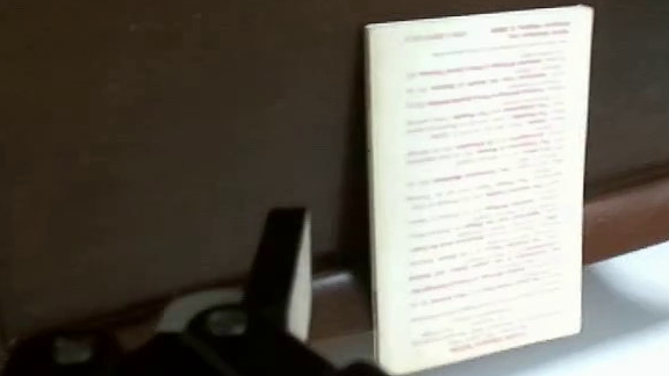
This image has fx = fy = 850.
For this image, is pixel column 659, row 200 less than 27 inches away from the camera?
Yes
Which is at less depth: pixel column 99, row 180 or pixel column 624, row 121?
Pixel column 99, row 180
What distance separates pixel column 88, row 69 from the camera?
14.6 inches
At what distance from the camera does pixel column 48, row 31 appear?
14.1 inches
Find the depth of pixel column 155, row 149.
15.8 inches
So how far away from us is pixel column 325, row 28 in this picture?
15.6 inches
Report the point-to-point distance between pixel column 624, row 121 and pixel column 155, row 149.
10.5 inches
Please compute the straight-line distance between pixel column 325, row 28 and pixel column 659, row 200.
9.3 inches
